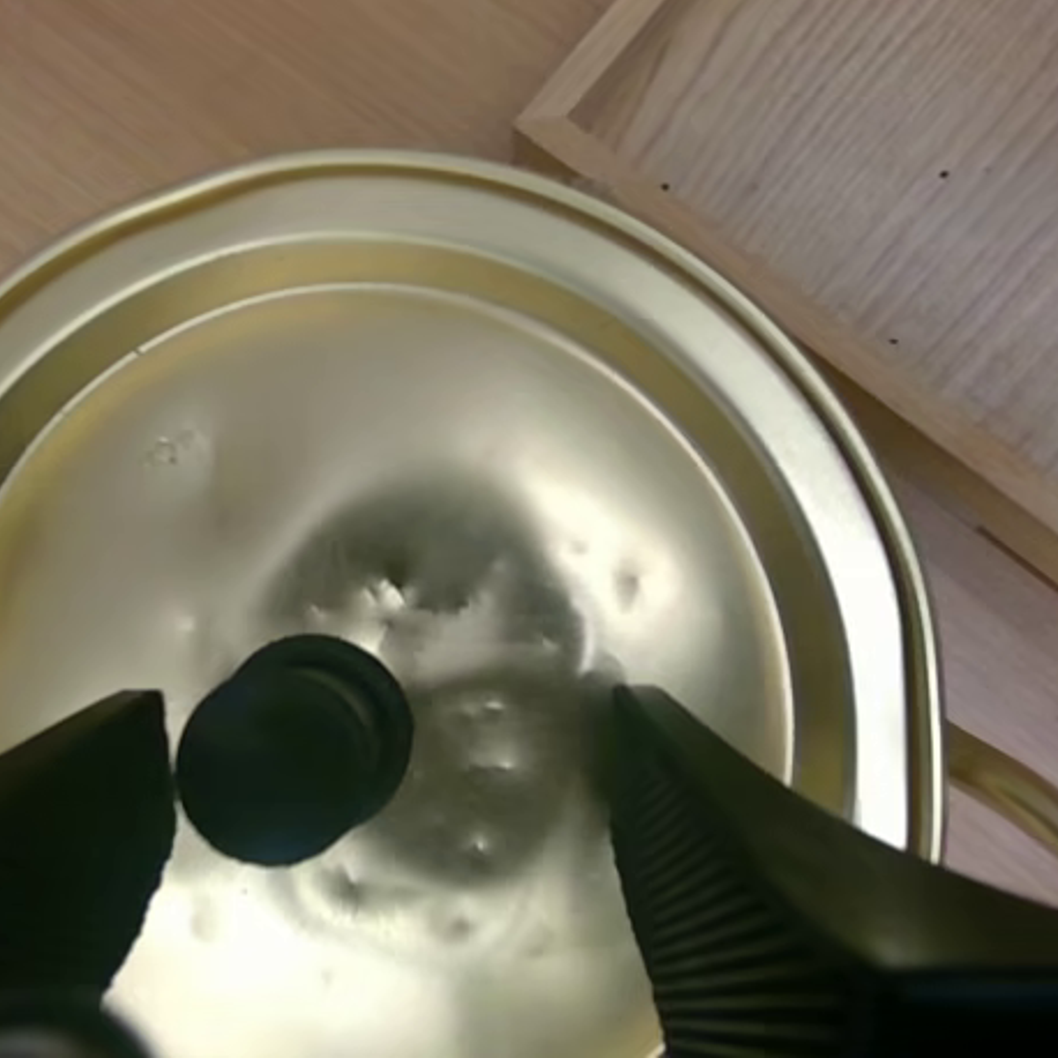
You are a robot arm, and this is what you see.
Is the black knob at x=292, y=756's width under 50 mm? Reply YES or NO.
YES

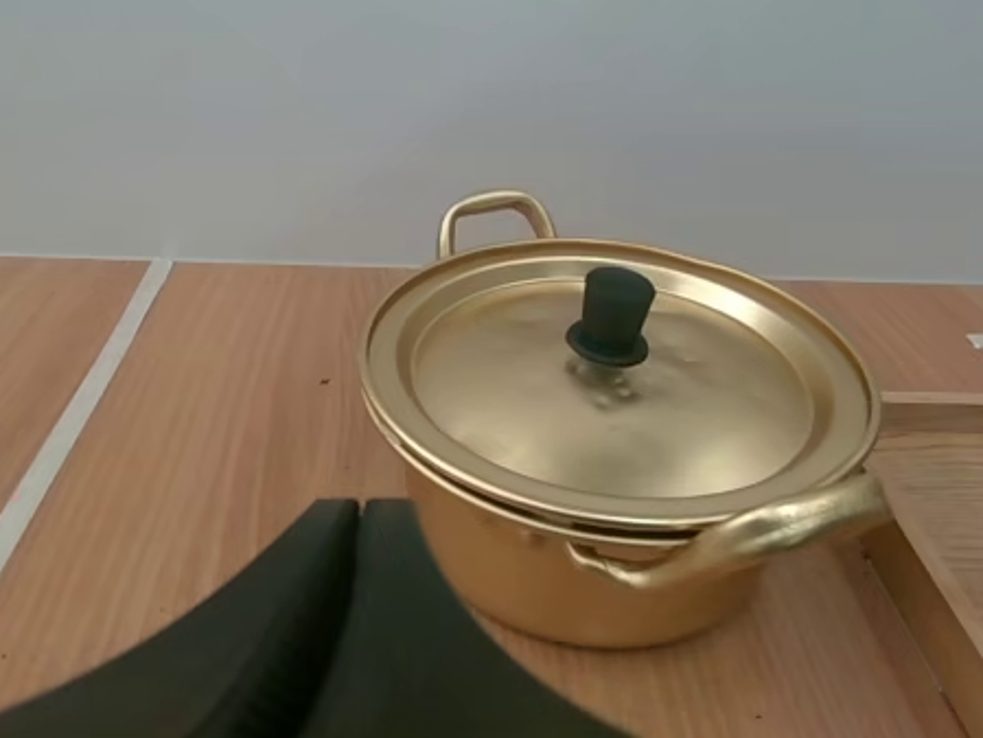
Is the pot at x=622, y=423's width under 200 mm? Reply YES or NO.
YES

